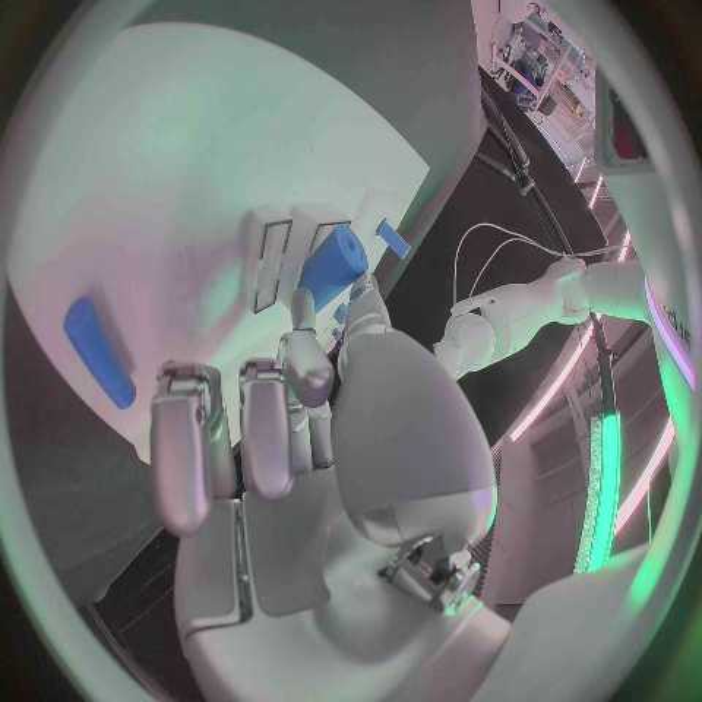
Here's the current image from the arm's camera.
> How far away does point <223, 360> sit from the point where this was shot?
Roughly 0.141 meters
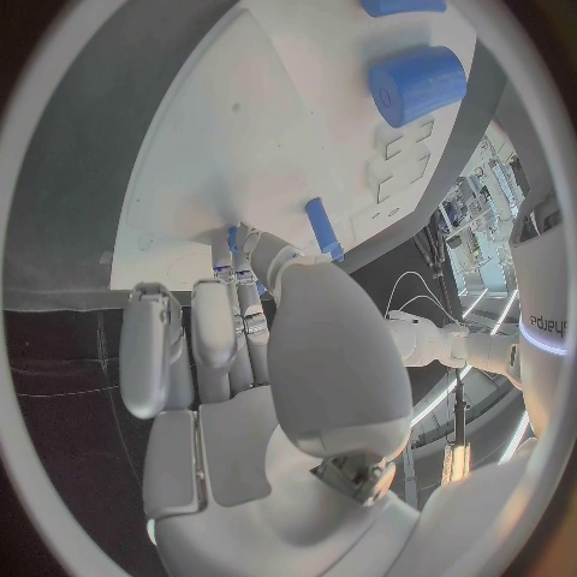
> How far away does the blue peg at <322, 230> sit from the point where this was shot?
Roughly 0.132 meters
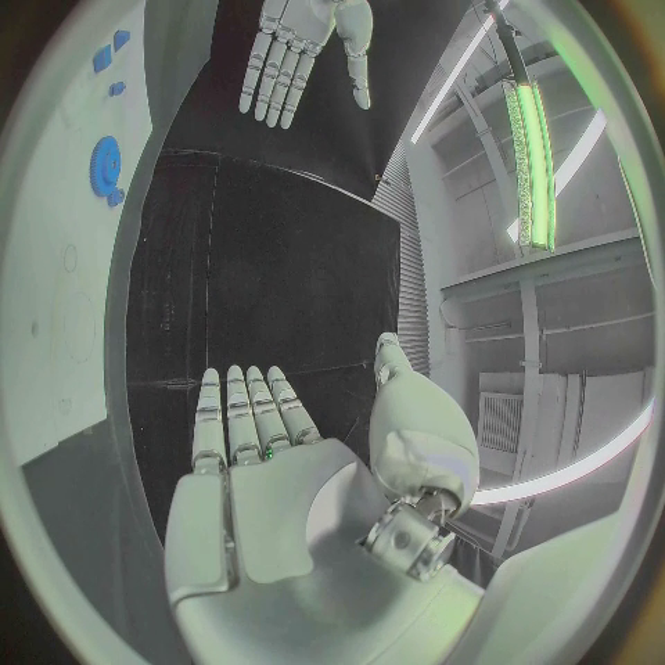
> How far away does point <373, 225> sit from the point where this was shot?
Roughly 1.011 meters
